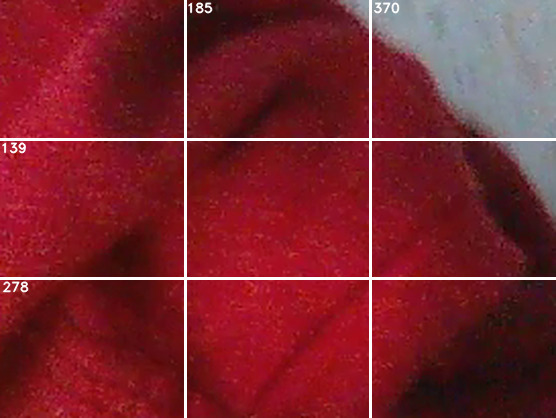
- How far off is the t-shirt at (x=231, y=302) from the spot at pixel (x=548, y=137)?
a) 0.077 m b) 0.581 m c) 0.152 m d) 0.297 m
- a
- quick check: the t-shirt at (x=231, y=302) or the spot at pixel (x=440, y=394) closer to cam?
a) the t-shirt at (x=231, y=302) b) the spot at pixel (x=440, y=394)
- a
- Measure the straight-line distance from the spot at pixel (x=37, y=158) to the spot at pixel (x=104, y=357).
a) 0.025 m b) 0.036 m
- a
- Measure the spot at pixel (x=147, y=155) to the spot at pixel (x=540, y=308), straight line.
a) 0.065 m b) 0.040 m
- a
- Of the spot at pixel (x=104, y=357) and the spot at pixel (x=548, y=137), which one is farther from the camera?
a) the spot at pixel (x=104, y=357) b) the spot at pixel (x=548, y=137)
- b
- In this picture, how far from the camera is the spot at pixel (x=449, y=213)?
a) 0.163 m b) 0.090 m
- b
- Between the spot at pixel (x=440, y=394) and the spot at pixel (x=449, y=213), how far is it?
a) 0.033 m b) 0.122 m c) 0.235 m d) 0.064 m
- a
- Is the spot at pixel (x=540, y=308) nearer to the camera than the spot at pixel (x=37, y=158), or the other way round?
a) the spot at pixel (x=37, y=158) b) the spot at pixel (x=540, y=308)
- a
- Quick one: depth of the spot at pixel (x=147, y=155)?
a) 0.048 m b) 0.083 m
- b
